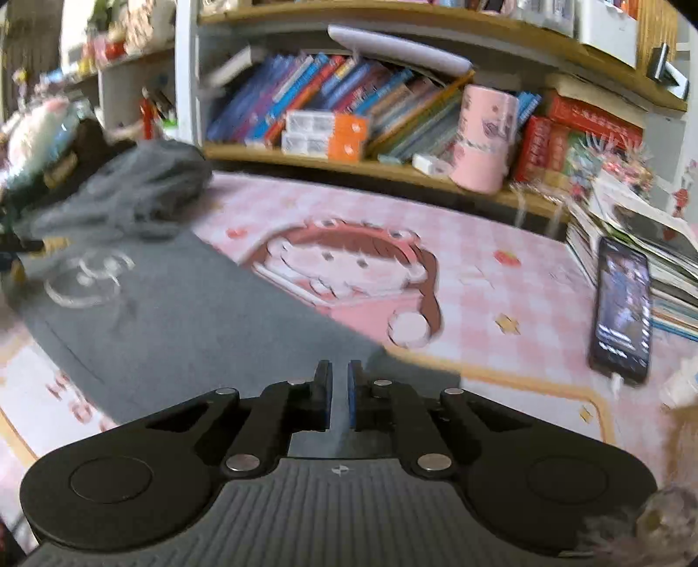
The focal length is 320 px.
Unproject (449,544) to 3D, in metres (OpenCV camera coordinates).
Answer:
(0.016, 0.037, 0.035)

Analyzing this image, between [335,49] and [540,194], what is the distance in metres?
0.452

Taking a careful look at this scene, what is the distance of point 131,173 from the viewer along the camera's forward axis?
39.0 cm

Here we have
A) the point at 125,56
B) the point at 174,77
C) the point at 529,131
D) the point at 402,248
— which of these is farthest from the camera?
the point at 174,77

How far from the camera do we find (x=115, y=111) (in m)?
0.678

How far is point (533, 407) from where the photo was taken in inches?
7.47

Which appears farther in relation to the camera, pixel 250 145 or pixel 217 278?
pixel 250 145

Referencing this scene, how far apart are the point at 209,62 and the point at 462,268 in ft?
2.077

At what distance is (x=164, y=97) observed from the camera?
0.691 m

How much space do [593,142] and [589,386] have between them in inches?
17.30

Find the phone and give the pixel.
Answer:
(621, 309)

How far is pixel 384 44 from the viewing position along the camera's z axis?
0.356 m

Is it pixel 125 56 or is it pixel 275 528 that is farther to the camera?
pixel 125 56

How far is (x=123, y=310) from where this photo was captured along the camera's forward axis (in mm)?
237

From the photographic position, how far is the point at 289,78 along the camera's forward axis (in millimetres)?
513

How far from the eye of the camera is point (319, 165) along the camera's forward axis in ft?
1.733

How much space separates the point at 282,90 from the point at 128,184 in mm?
334

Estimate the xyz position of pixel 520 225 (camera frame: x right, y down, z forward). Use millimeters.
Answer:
(293, -103, 455)
